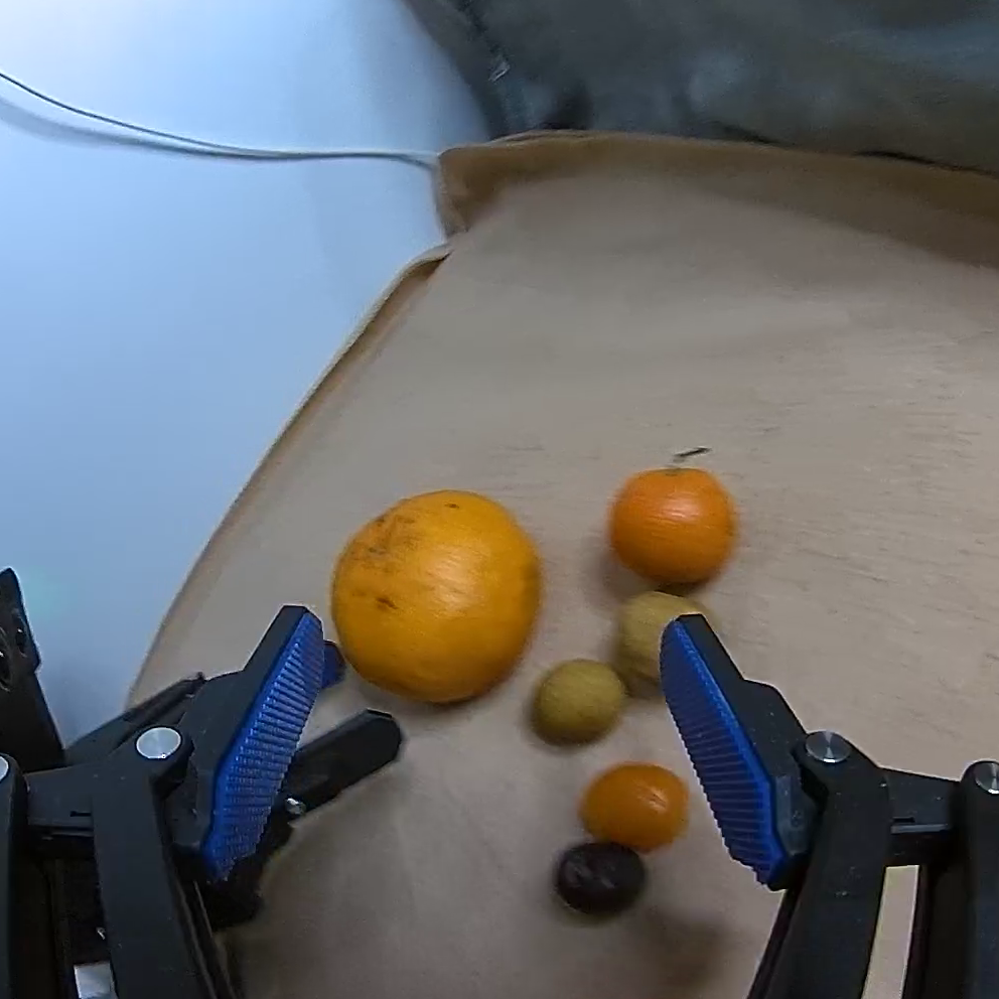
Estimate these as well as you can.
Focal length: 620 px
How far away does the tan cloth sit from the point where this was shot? 136 mm
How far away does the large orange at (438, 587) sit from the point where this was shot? 173 mm
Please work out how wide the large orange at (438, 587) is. 64 mm
